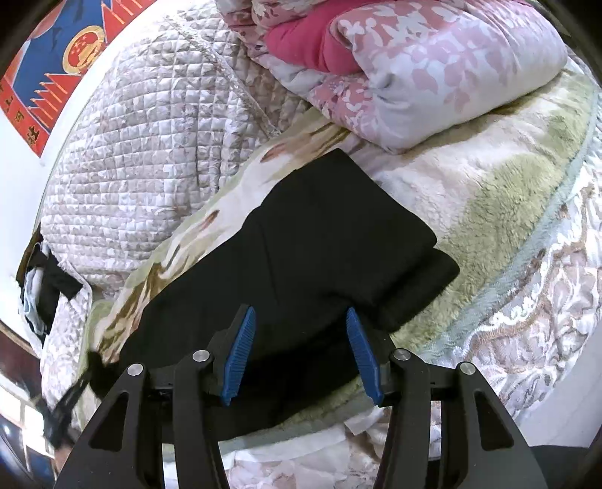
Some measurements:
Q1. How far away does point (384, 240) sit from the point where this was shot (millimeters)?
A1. I'd estimate 129 millimeters.

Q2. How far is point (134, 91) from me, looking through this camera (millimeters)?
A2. About 314 millimeters from the camera.

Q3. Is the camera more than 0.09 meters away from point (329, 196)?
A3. Yes

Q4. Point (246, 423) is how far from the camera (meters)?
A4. 0.130 meters from the camera.

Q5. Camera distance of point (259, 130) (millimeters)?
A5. Point (259, 130) sits about 463 millimeters away.

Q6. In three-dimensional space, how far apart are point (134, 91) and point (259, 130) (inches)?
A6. It comes to 12.7 inches.

